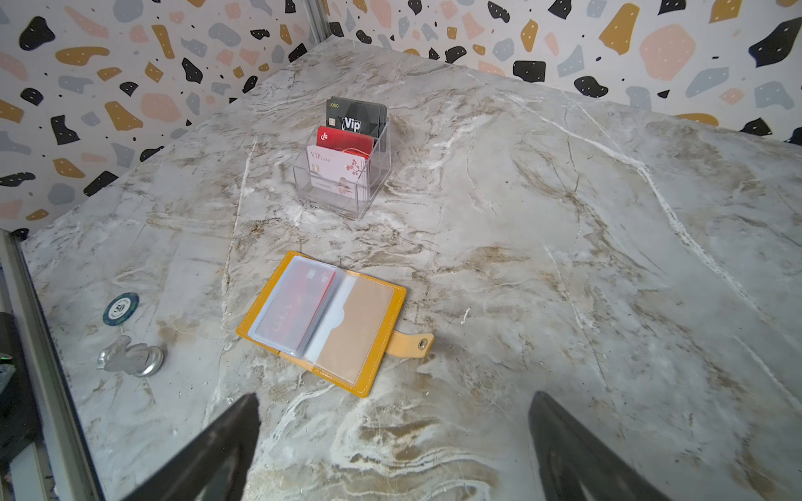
Which one, the poker chip or the card holder at (352, 336), is farther from the gripper's fingertips? The poker chip.
To bring the dark red card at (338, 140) over to the card holder at (352, 336), does the robot need to move it down or up in the image? Down.
With the gripper fixed, is moving the dark red card to the right what it would take to align them? Yes.
